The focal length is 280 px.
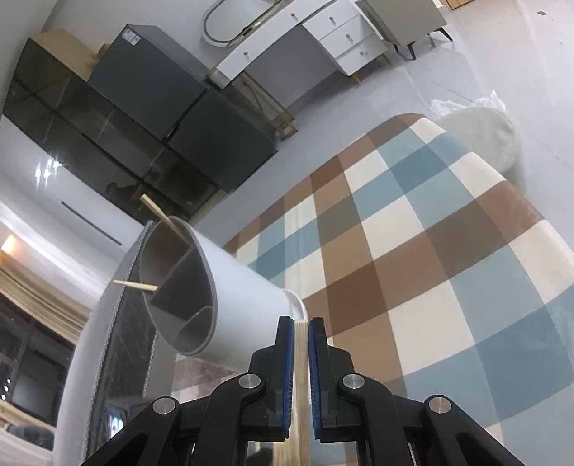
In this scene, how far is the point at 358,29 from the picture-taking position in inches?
53.46

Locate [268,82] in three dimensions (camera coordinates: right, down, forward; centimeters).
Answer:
(-16.1, -121.3, 200.7)

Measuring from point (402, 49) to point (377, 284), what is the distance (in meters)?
1.98

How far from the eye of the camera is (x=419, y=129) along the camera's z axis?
0.35m

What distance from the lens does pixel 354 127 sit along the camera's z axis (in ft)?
4.25

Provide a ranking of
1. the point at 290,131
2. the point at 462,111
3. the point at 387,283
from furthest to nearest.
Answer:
the point at 290,131
the point at 462,111
the point at 387,283

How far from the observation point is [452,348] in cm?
16.9

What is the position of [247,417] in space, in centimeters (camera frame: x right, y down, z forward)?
(-1.2, 5.1, 6.4)

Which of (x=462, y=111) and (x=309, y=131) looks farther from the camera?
(x=309, y=131)

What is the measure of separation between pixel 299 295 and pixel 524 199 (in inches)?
10.62

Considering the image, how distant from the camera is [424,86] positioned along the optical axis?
106.6cm

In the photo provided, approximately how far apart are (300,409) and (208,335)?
0.420 ft

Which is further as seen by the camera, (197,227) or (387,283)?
(197,227)

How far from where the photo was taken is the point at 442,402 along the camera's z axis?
59 mm

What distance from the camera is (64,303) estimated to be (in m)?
3.17

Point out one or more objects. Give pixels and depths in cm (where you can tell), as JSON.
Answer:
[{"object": "white holder", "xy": [221, 301], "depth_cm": 21.9}, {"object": "chopstick", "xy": [302, 360]}]

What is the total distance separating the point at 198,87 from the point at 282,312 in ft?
5.46

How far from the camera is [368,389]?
7.0 cm
